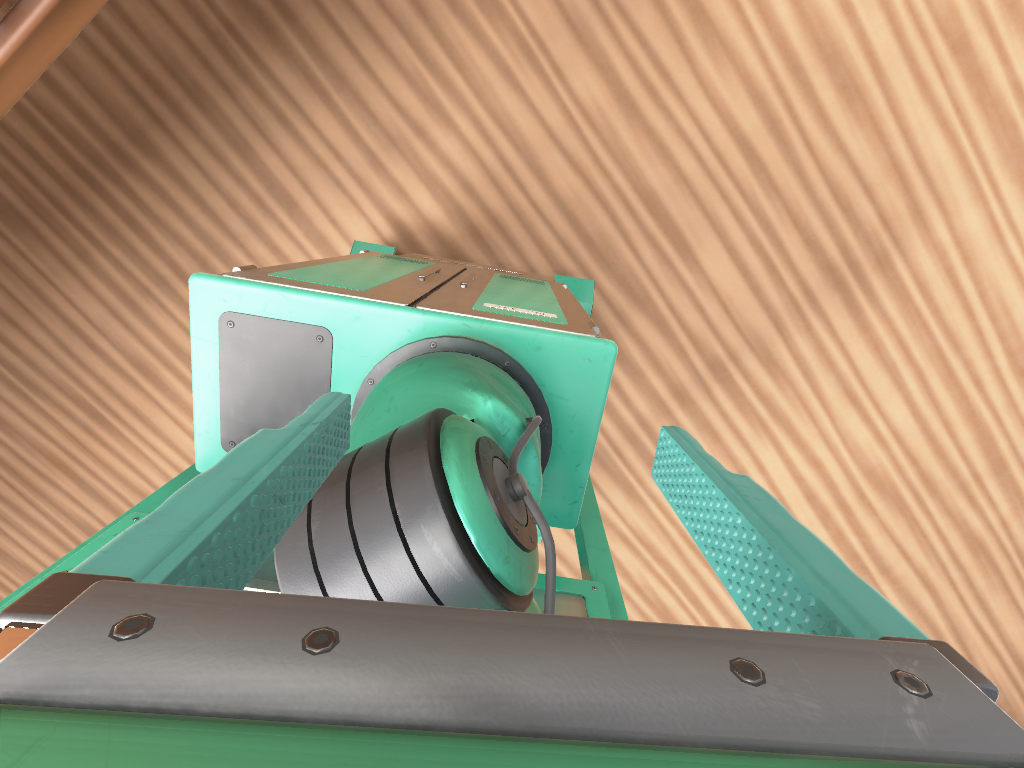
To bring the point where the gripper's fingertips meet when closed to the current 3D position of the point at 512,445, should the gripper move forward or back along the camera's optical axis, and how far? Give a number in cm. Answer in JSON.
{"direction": "forward", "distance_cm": 14.2}

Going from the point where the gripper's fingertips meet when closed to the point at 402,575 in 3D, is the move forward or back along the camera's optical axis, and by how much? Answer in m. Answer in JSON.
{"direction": "forward", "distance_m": 0.026}

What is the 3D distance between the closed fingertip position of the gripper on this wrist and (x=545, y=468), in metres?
0.295

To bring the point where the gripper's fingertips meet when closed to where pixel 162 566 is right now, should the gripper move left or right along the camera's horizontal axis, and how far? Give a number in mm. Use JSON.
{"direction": "left", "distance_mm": 62}

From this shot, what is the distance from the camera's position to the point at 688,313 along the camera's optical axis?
121.5 cm

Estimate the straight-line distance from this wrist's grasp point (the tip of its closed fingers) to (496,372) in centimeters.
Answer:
19.2

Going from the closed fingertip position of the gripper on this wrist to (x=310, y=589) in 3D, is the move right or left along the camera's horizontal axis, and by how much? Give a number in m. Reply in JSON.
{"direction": "left", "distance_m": 0.096}

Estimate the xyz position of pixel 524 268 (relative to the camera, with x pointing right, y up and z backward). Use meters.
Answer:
(0.030, 0.280, -1.191)

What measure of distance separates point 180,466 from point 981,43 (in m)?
2.166

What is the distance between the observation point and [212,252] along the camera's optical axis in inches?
47.15

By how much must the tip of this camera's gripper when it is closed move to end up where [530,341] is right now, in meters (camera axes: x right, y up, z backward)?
(0.020, 0.061, -0.247)

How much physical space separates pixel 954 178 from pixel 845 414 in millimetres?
585

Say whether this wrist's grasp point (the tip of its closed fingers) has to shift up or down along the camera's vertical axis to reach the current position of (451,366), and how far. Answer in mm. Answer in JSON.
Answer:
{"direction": "up", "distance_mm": 35}

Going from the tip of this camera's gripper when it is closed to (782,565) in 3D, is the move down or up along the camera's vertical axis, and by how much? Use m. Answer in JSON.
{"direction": "down", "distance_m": 0.022}

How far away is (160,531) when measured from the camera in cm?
10.0

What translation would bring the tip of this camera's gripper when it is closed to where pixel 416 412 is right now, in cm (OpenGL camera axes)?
(-6.7, 0.1, -15.0)

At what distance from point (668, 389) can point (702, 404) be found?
0.332 ft

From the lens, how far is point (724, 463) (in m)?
1.340

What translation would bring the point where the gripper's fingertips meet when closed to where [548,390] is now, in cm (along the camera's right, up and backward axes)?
(3.7, 1.6, -26.1)

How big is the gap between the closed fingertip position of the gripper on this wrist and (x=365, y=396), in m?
0.256
